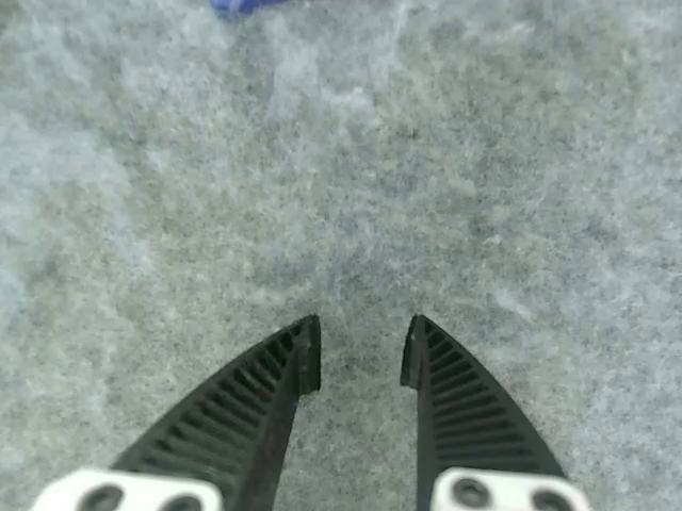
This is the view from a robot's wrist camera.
Find the distance between point x=621, y=361 and the camera. I need it in centimetres. Return JSON. Answer: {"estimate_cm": 15.2}
Camera-to-point x=554, y=30 range? I need it in centimetres. Return JSON. Answer: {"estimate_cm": 14.3}
Find out if point x=483, y=233 is farther than 5.8 cm from the camera
Return JSON. Answer: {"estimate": true}
Distance of point x=20, y=419 from camera < 22 cm? Return JSON. Answer: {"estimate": true}
depth of point x=569, y=252
I need it in centimetres. Return JSON. Answer: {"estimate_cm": 14.8}
